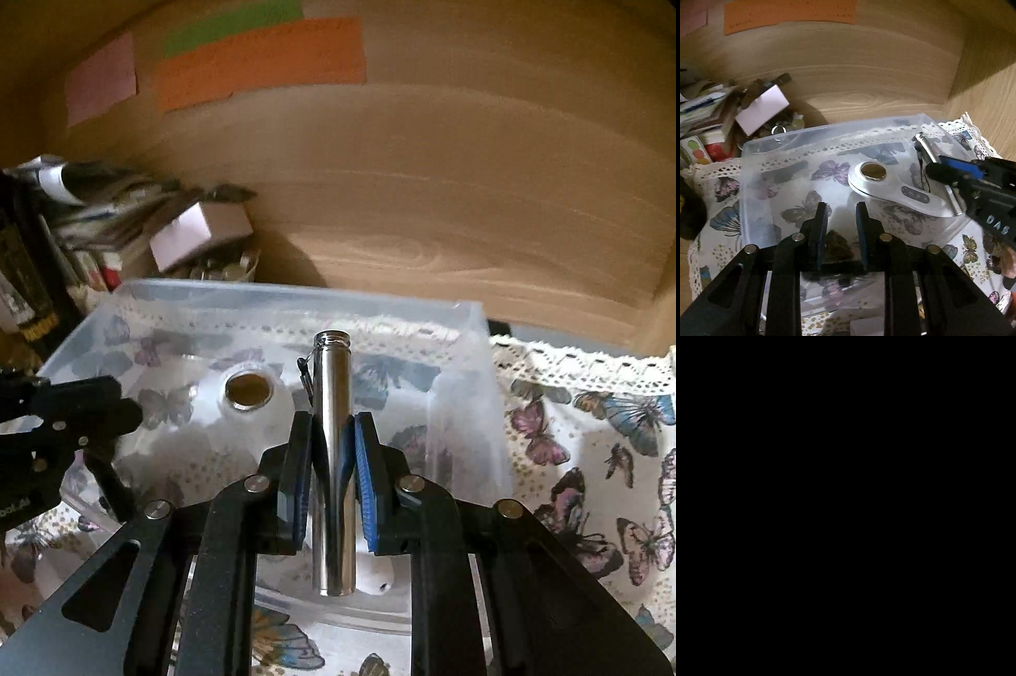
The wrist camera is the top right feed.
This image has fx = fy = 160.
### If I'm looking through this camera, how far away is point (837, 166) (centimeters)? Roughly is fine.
23 centimeters

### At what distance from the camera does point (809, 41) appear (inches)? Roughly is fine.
7 inches

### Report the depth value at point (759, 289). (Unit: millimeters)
44 millimeters

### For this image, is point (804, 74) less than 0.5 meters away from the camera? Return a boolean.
True

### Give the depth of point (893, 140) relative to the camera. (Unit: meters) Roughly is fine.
0.28 meters

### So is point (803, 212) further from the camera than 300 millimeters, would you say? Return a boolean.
False

